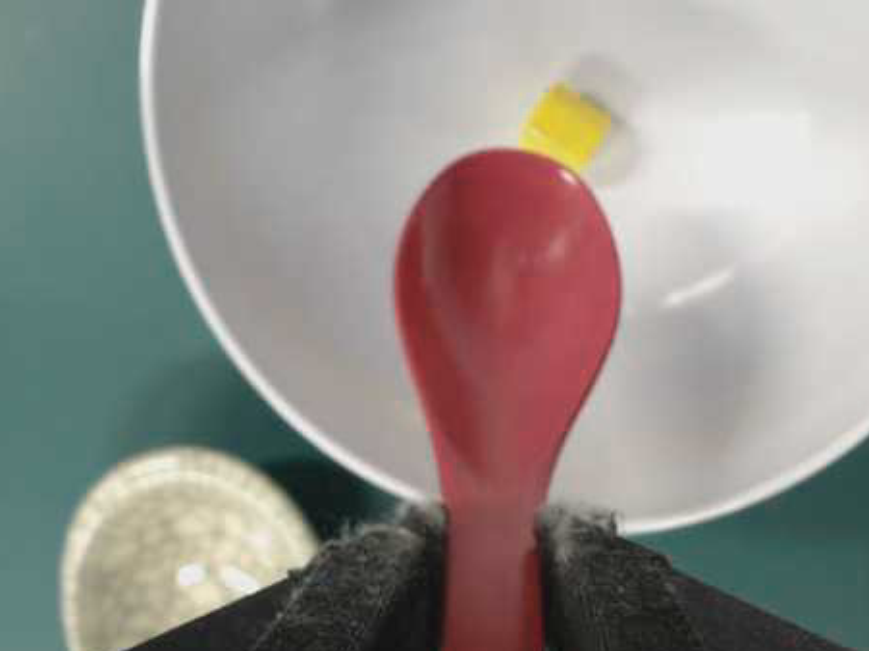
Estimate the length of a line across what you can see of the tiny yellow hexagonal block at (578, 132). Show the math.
True span ≈ 1.6 cm
Edge pixels: (533, 110), (603, 145)
Span in the image = √((603 - 533)² + (145 - 110)²) = 78 px
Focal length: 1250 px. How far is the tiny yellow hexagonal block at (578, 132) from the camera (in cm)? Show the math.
Depth = focal length · true span / span in the image = 1250 · 1.6 / 78 = 25.6 cm
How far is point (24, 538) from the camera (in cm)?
32.5
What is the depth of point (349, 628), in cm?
10.1
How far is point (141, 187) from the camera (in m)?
0.30
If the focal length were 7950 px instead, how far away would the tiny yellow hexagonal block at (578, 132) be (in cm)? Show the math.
Depth = focal length · true span / span in the image = 7950 · 1.6 / 78 = 163.1 cm
